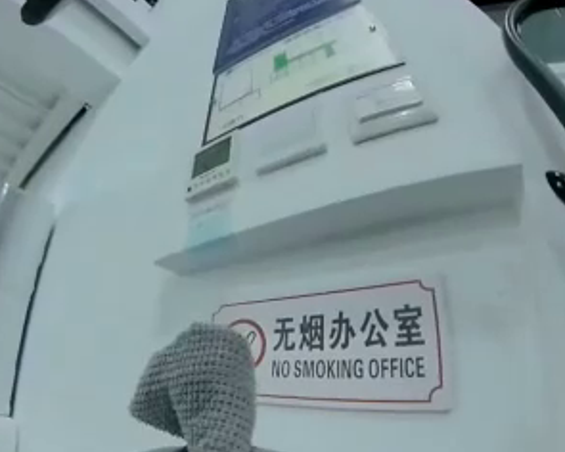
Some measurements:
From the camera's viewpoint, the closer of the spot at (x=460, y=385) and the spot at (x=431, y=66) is the spot at (x=460, y=385).
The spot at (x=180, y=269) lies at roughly 0.39 m from the camera.
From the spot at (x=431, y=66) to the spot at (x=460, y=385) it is 0.34 m.
